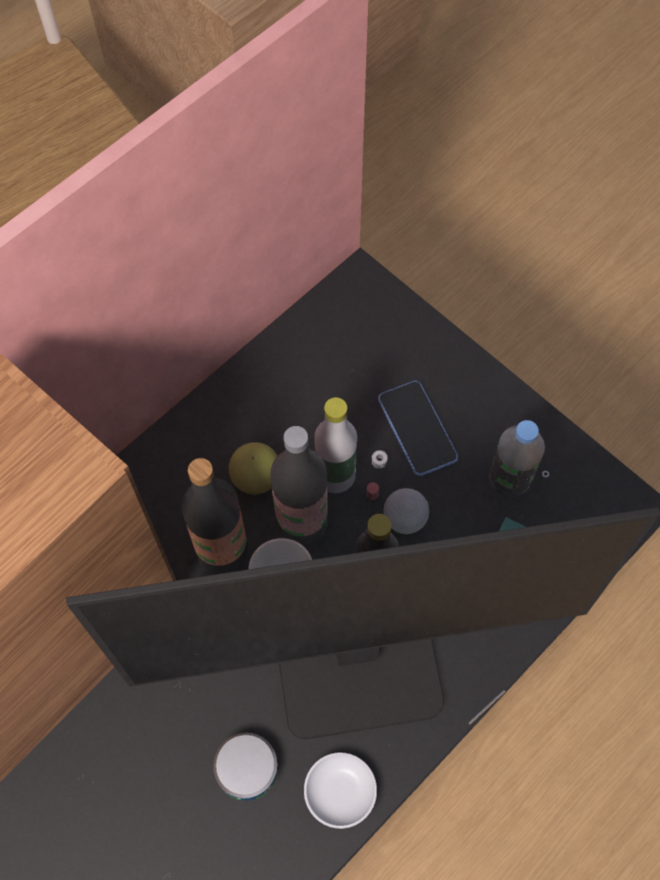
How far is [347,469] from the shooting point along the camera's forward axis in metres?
1.63

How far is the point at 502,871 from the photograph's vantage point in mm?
2069

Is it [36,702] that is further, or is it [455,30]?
[455,30]

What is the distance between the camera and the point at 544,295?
2.58 m

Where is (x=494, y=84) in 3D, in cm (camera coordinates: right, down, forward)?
(41.6, -89.8, 284.3)

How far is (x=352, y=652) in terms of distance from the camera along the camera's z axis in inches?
59.81

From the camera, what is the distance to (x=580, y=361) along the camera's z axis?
2.51m

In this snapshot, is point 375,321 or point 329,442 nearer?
point 329,442

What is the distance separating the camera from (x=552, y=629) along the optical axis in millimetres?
1611

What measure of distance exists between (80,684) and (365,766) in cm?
40.1

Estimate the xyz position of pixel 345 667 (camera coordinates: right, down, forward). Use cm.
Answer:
(2.1, 31.9, 157.9)

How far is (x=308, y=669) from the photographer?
1579mm

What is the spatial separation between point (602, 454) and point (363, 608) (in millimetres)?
599

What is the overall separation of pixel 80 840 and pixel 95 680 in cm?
21.1

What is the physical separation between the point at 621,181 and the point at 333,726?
170.1 cm

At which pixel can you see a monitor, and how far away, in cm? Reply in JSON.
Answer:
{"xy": [360, 616], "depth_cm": 132.4}

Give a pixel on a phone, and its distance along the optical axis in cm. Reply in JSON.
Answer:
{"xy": [418, 428], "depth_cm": 173.5}

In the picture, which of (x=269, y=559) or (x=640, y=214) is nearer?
(x=269, y=559)

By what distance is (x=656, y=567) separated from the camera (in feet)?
7.58
